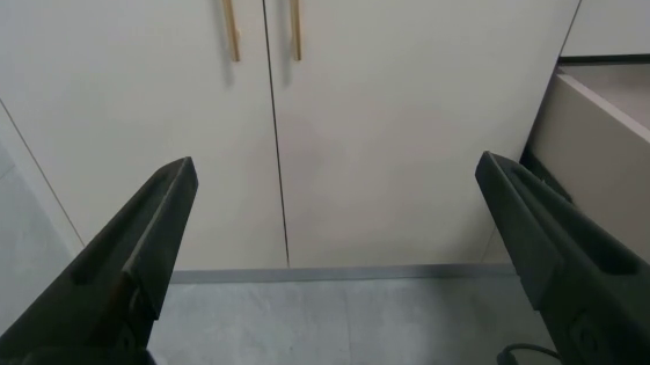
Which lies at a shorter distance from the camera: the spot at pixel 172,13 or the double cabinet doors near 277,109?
Pretty sure it's the spot at pixel 172,13.

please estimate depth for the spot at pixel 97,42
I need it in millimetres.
The camera is 497 mm from the spot at pixel 97,42.

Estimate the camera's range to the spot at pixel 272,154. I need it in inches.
The camera is 24.5 in from the spot at pixel 272,154.

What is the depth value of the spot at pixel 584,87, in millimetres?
Looks like 546 mm.

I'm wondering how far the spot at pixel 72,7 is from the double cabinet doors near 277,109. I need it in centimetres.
About 29.3 cm apart.

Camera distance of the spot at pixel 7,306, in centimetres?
About 59.5 cm.

